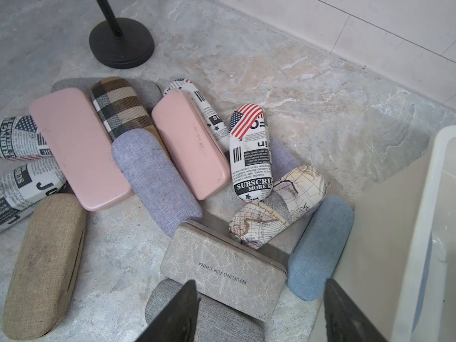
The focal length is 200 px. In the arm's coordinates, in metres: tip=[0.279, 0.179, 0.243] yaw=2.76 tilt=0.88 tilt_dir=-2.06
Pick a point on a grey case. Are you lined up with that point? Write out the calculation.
Grey case: pixel (222, 272)
Spot straight below the gripper: (241, 274)
Gap right in the picture ≈ -0.025 m
Gap up in the picture ≈ 0.002 m
Picture right, in the arm's axes = (cos(yaw), sin(yaw)) = (cos(2.76), sin(2.76)) = (-0.928, 0.372)
Picture up, in the arm's axes = (-sin(yaw), cos(yaw)) = (-0.372, -0.928)
Move = gap right × picture right + gap up × picture up = -0.025 × (-0.928, 0.372) + 0.002 × (-0.372, -0.928) = (0.022, -0.011) m
Target = tip + move = (0.279, 0.179) + (0.022, -0.011) = (0.301, 0.168) m
Length of the move = √(0.022² + (-0.011)²) = 0.025 m
Lined up (within 0.02 m)? 0.025 ≥ 0.02, so no
